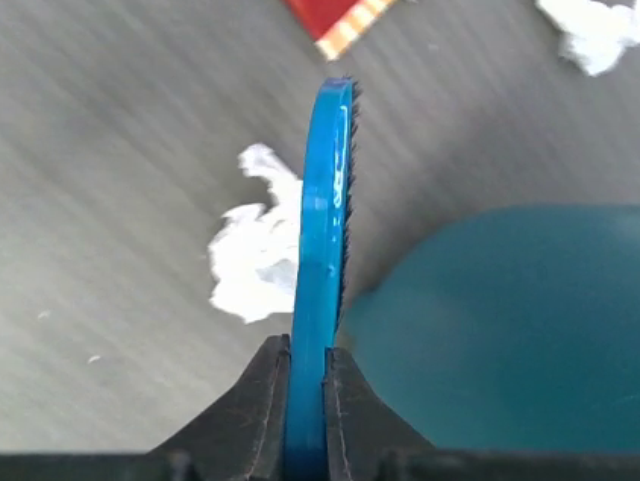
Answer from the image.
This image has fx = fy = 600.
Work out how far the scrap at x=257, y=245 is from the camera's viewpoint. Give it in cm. Around 32 cm.
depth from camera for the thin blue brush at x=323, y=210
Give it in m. It's about 0.15 m away.
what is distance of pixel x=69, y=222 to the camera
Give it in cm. 30 cm, roughly.
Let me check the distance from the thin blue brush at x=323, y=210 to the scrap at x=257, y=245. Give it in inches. It's about 7 in.
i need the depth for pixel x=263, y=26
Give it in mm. Roughly 323 mm from the viewpoint.
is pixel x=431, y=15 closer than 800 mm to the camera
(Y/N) Y
